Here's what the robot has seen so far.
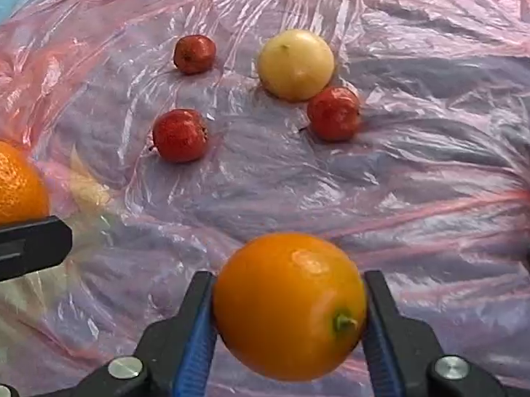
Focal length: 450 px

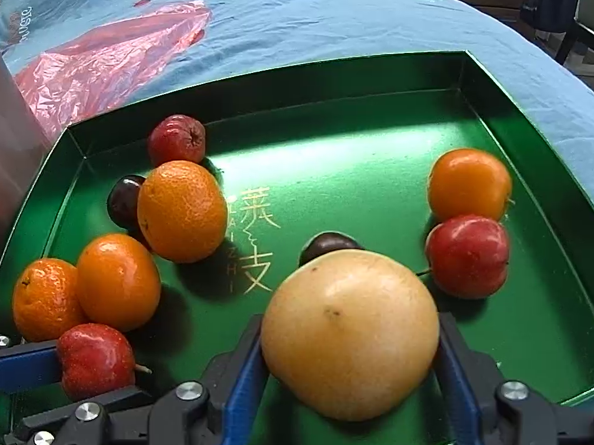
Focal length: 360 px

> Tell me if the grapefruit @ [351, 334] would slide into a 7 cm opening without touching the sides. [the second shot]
Yep.
